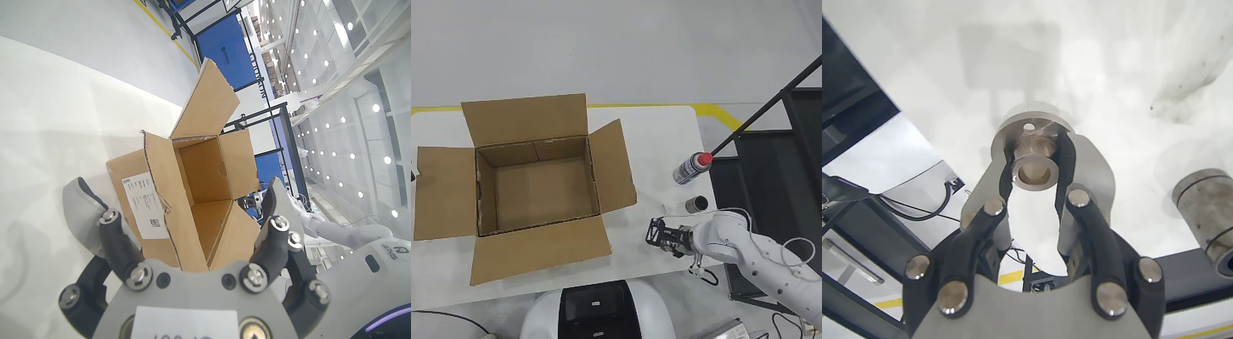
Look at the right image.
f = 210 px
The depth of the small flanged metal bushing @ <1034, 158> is 12 centimetres.
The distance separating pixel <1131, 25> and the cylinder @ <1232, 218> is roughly 15 centimetres.
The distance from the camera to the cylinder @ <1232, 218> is 13 centimetres.
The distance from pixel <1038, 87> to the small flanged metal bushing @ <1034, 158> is 6 centimetres.
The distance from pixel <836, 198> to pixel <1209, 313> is 250 centimetres.
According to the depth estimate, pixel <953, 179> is 97 centimetres from the camera.
